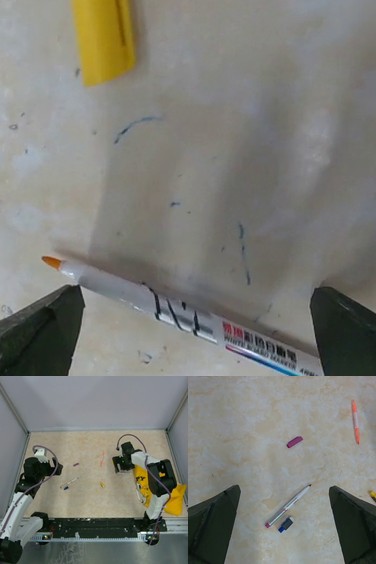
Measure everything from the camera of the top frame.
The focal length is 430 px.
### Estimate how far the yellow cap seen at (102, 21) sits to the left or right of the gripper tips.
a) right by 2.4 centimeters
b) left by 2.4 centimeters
b

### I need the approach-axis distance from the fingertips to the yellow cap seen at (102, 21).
3.2 centimeters

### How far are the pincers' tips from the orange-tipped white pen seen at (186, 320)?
1.5 centimeters

